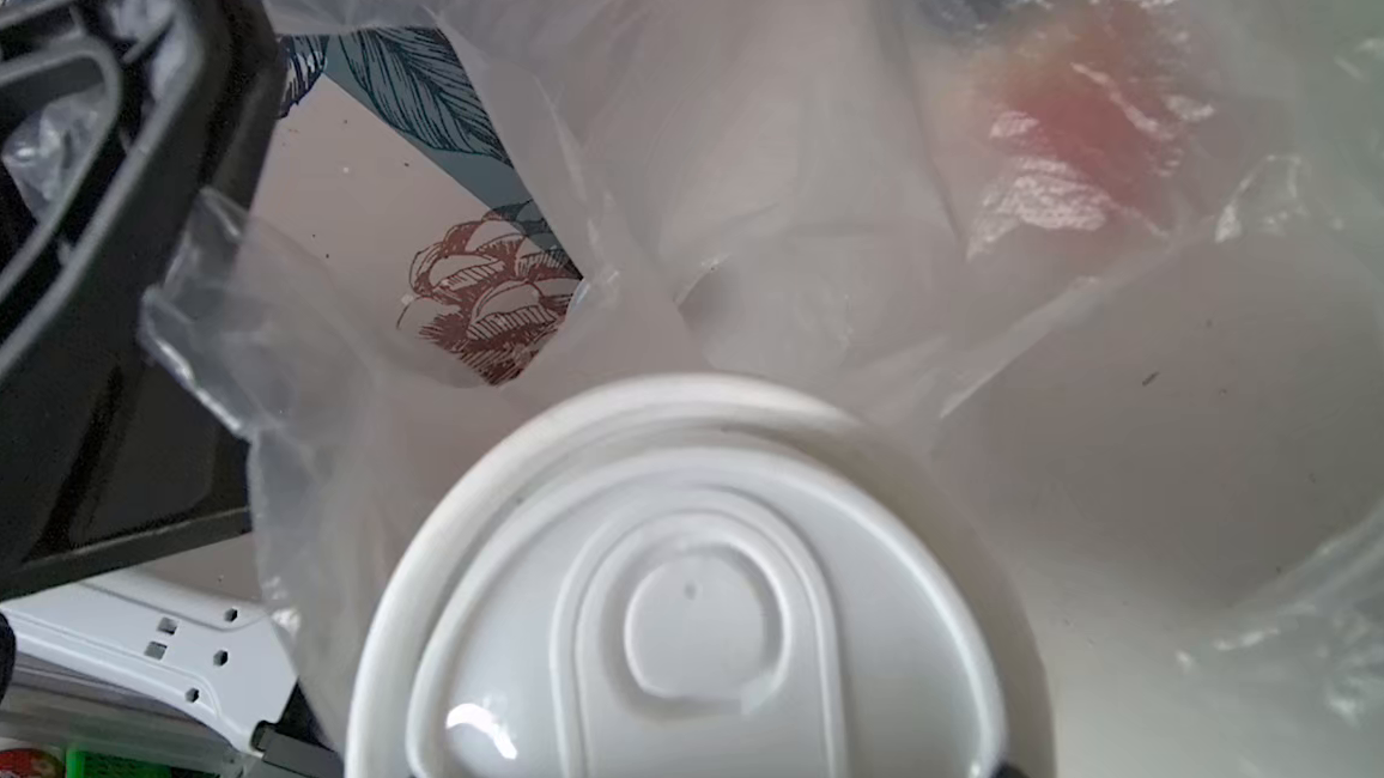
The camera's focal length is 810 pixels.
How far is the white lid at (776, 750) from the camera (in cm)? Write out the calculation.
Actual size ≈ 6.6 cm
Opposite edges: (408, 755), (1005, 747)
Apparent size = sqrt((1005 - 408)^2 + (755 - 747)^2) = 597 px
Depth = focal length * actual size / apparent size = 810 * 6.6 / 597 = 9.0 cm
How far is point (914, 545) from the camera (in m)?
0.091
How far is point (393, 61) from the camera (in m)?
0.614
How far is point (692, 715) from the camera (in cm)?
8.9
